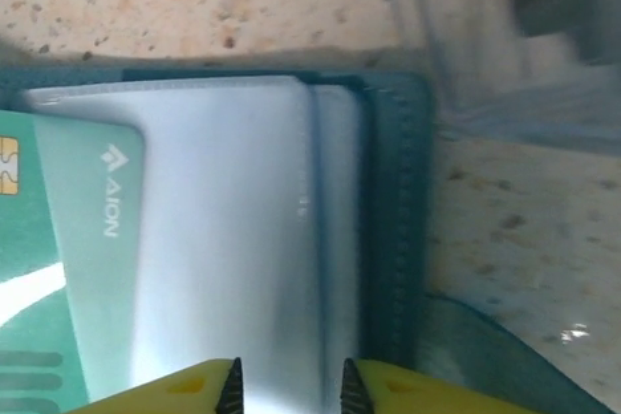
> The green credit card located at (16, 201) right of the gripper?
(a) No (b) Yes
a
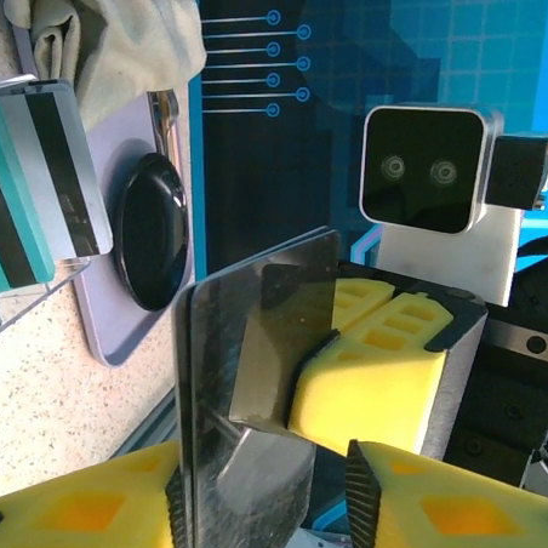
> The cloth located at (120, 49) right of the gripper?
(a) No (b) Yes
a
